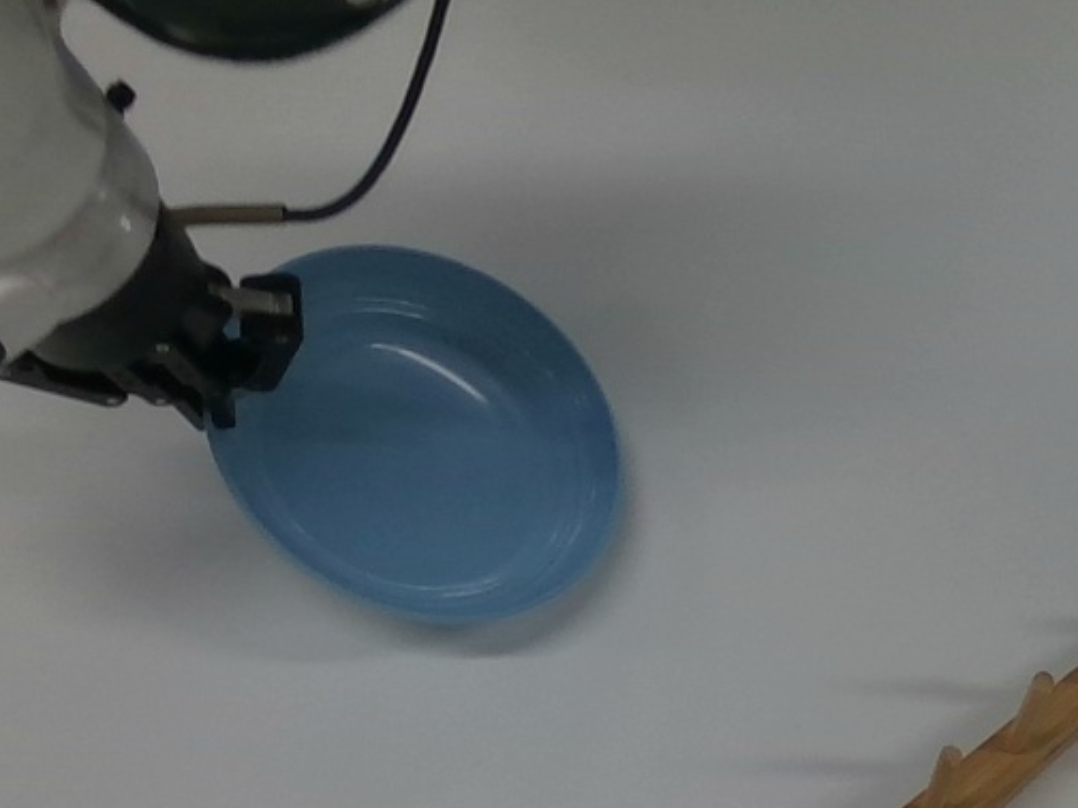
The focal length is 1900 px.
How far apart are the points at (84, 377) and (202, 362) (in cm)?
5.0
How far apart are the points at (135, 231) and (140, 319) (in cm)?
5.1
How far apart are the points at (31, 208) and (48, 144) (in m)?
0.023
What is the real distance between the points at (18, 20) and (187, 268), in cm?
15.7
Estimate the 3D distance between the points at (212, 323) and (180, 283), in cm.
4.0
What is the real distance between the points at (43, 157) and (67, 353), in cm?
11.9
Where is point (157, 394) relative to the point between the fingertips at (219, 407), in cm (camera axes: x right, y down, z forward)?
-1.2, 0.0, -4.9
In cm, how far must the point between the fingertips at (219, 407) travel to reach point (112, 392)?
6.3
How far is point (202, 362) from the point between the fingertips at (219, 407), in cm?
7.2
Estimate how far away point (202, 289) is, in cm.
73.1
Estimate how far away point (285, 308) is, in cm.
76.4
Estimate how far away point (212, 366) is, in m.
0.805
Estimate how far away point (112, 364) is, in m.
0.717
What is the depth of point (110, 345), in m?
0.703
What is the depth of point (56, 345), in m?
0.700
